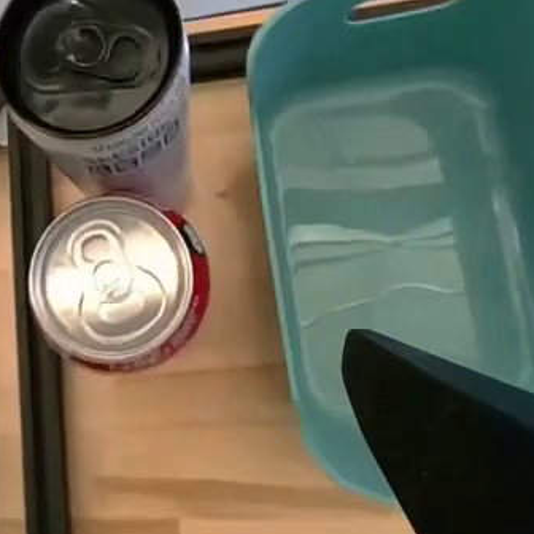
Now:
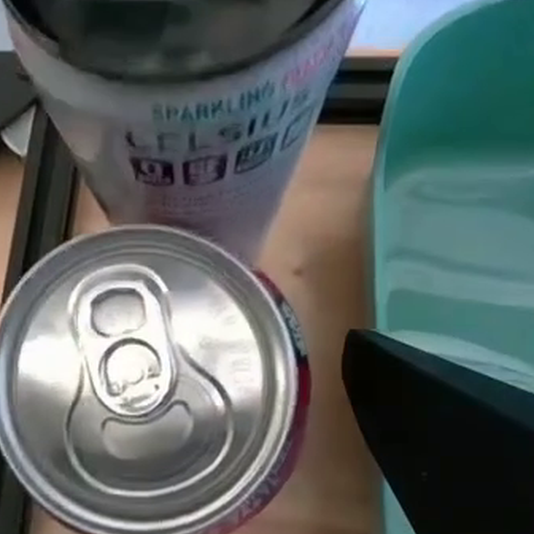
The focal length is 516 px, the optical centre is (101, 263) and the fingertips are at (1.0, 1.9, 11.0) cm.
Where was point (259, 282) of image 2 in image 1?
[168, 219]
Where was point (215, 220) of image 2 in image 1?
[141, 183]
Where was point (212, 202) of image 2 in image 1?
[137, 175]
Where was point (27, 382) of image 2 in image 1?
[53, 294]
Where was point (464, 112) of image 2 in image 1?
[314, 62]
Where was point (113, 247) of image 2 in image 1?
[85, 212]
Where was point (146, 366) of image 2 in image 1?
[116, 273]
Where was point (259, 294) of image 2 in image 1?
[169, 226]
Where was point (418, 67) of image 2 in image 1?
[265, 48]
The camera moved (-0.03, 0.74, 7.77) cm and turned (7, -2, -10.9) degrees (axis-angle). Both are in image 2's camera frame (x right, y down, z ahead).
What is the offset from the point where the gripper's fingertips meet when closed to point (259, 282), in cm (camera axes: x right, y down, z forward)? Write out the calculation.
Same point in image 1: (168, 219)
Lens distortion: small
Without the rotation = (168, 219) rotated by (-7, 2, 10.9) degrees = (187, 297)
Shift in x = 187 - 259 = -72 px
Pixels from centre = 187 - 101 = 86 px
Depth = (focal length * move right - pixels from centre * move ahead) / shift = (516 * (-0.03) - 86 * 7.77) / (-72) = (-15.48 - 668.22) / (-72) = -683.7 / (-72) = 9.5 cm
Right of the camera = (x - centre x) * depth / focal length = (259 - 101) * 9.5 / 516 = 2.9 cm
Down from the camera = (y - centre y) * depth / focal length = (282 - 263) * 9.5 / 516 = 0.3 cm
From the fingertips = (right, down, depth) - fingertips = (2.9, 0.3, 9.5) - (1.0, 1.9, 11.0) = (1.9, -1.6, -1.5) cm
Between the fingers? no
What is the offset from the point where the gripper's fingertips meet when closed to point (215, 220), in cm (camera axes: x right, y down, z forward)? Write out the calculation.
Same point in image 1: (141, 183)
Lens distortion: small
Without the rotation = (141, 183) rotated by (-7, 2, 10.9) degrees = (167, 257)
Shift in x = 167 - 215 = -48 px
Pixels from centre = 167 - 101 = 66 px
Depth = (focal length * move right - pixels from centre * move ahead) / shift = (516 * (-0.03) - 66 * 7.77) / (-48) = (-15.48 - 512.82) / (-48) = -528.3 / (-48) = 11.0 cm
Right of the camera = (x - centre x) * depth / focal length = (215 - 101) * 11.0 / 516 = 2.4 cm
Down from the camera = (y - centre y) * depth / focal length = (220 - 263) * 11.0 / 516 = -0.9 cm
From the fingertips = (right, down, depth) - fingertips = (2.4, -0.9, 11.0) - (1.0, 1.9, 11.0) = (1.4, -2.8, 0.0) cm
Between the fingers? no
